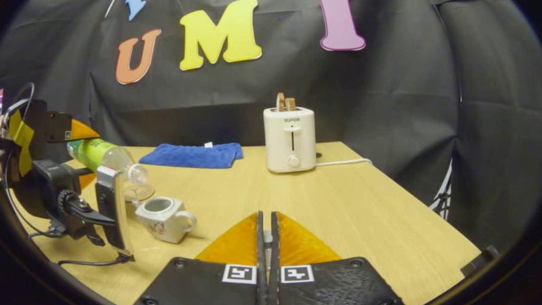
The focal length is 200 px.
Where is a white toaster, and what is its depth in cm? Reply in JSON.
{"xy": [289, 139], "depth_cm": 47.1}
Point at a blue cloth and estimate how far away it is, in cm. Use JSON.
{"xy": [192, 155], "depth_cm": 64.3}
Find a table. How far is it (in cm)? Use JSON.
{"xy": [364, 208], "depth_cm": 29.2}
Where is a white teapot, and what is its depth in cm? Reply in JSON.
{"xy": [162, 216], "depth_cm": 21.2}
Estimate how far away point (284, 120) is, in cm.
46.4
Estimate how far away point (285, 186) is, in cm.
42.0
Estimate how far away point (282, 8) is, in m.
0.602
